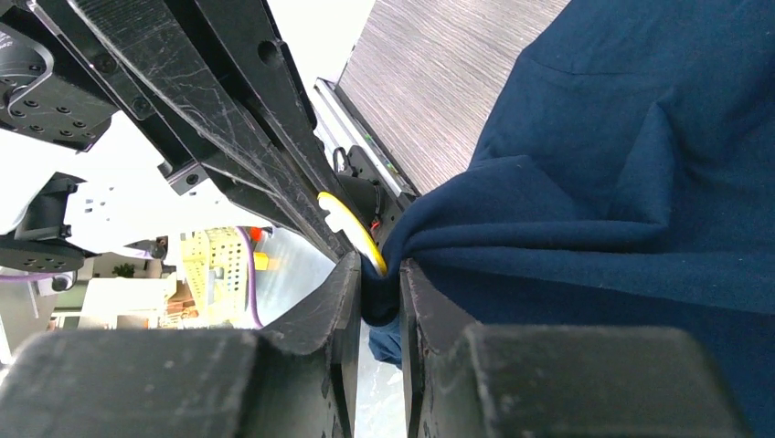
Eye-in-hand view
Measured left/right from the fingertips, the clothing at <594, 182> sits six inches to the right.
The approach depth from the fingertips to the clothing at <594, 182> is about four inches.
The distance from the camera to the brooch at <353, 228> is five inches.
